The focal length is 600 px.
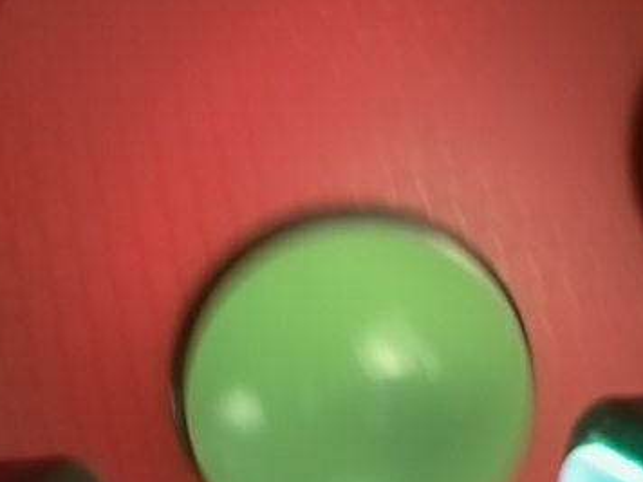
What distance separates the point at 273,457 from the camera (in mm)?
118

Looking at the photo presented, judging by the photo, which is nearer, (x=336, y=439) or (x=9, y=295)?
(x=336, y=439)

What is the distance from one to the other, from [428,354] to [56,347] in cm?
9.2

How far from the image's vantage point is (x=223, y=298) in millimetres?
120

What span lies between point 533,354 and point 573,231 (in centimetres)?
3.3

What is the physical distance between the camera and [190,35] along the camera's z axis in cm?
15.3

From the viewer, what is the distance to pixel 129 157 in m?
0.151

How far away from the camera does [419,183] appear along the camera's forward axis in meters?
0.151

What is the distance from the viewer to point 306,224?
15.0cm

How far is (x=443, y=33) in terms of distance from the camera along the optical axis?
0.154 metres

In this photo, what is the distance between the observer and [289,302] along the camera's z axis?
12.0 centimetres

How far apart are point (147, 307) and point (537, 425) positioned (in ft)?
0.338

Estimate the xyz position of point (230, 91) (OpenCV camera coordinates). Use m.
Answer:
(-0.023, -0.038, 0.152)

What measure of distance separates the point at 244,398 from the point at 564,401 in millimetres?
84

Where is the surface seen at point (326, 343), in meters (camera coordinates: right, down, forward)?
(0.001, 0.021, 0.120)

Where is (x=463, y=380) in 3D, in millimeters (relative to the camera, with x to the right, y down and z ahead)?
(29, 28, 120)

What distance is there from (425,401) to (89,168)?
0.324 feet

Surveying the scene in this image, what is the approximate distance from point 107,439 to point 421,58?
0.124m

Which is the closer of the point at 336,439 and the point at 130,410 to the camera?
the point at 336,439

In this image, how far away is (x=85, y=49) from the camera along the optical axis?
15.2cm

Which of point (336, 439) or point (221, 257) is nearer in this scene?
point (336, 439)
